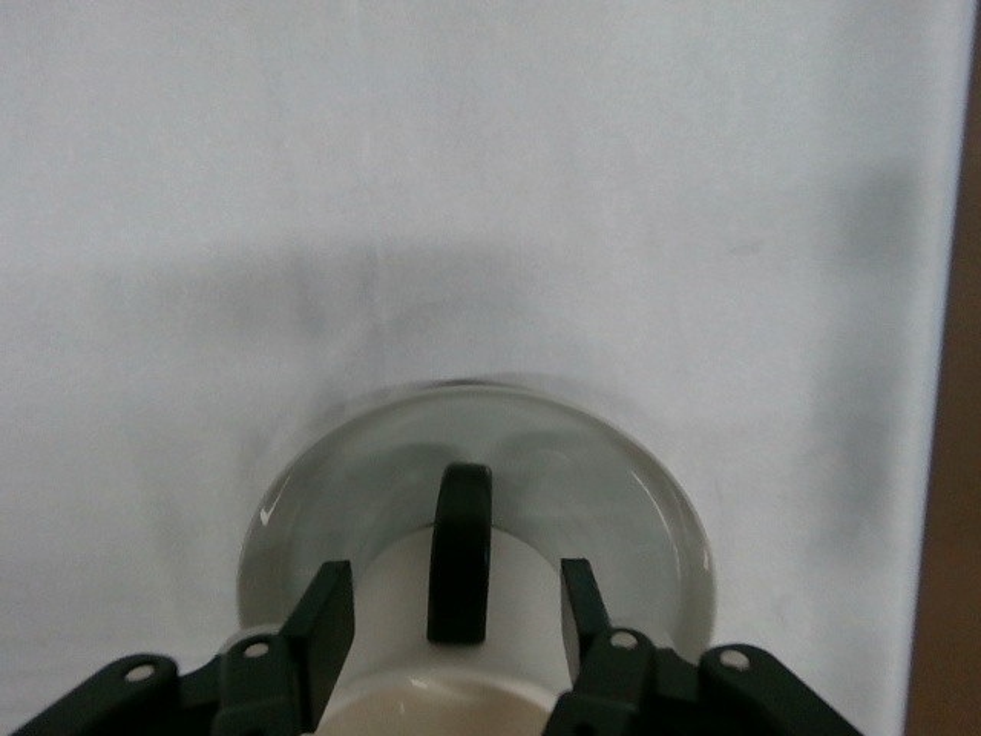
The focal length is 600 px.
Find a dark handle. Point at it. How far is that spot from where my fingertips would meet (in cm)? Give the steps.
Where the fingertips would meet: pixel (455, 586), depth ≈ 16.4 cm
Dark handle: pixel (457, 549), depth ≈ 16.2 cm
Ahead = object depth − fingertip depth = 16.2 − 16.4 = -0.2 cm
Right of the fingertips ≈ 0.1 cm
Down from the fingertips ≈ -1.1 cm
Distance = √(ahead² + right² + down²) = √((-0.2)² + 0.1² + (-1.1)²) = 1.1 cm
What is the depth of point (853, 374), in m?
0.221
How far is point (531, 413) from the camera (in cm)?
22.0
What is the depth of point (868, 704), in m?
0.252
